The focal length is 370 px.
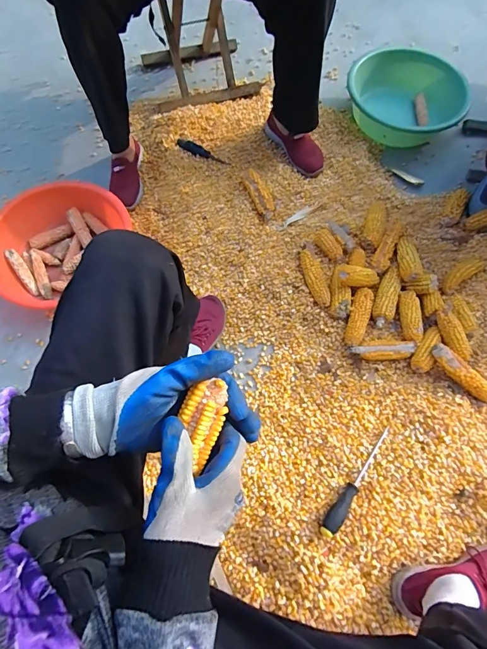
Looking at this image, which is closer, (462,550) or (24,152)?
(462,550)

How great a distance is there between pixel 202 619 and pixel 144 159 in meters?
1.070

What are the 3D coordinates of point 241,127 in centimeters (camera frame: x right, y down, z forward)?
(-0.7, -59.7, 111.7)

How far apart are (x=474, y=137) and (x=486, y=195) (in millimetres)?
273

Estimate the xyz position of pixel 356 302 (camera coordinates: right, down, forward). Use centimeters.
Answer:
(26.7, -5.1, 87.1)

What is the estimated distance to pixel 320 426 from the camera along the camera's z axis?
2.621 feet

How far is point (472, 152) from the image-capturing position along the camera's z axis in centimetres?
109.3

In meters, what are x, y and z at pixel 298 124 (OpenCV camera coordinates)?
(0.146, -0.537, 0.988)

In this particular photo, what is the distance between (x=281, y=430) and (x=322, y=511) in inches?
6.89

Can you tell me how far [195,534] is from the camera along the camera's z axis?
29.3cm

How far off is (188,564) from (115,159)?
39.02 inches

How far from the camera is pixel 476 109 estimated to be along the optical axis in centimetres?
117.8

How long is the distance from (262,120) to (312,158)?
23.7cm

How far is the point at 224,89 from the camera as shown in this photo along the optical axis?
1170mm

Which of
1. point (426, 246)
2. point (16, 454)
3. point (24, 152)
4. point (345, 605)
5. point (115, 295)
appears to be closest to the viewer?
point (16, 454)

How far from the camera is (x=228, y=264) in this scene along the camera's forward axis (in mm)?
942

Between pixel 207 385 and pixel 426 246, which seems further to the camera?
pixel 426 246

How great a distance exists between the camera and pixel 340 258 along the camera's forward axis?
3.006 feet

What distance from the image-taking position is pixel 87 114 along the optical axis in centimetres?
115.3

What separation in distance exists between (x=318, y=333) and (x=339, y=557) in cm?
45.3

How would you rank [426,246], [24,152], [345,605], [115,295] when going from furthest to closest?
1. [24,152]
2. [426,246]
3. [345,605]
4. [115,295]

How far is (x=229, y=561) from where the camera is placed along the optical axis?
0.705m

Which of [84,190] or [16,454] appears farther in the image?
[84,190]
